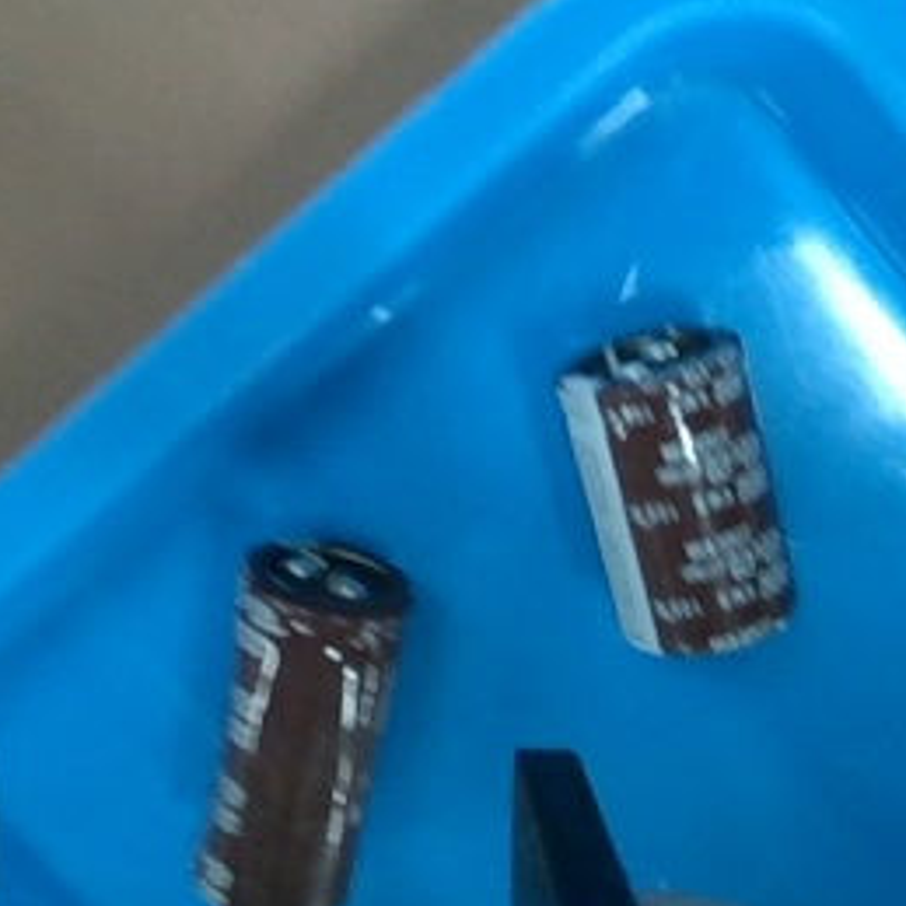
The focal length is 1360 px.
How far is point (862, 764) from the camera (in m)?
0.244
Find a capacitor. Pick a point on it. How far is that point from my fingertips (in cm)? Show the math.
Where the fingertips would meet: at (244, 856), depth ≈ 16.4 cm
Capacitor: at (306, 732), depth ≈ 22.3 cm
Forward = object depth - fingertip depth = 22.3 - 16.4 = 5.9 cm
Right of the fingertips ≈ 0.6 cm
Down from the fingertips ≈ 0.2 cm
Straight-line distance = √(forward² + right² + down²) = √(5.9² + 0.6² + 0.2²) = 5.9 cm
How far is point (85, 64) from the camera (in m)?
0.232
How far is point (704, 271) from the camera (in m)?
0.228
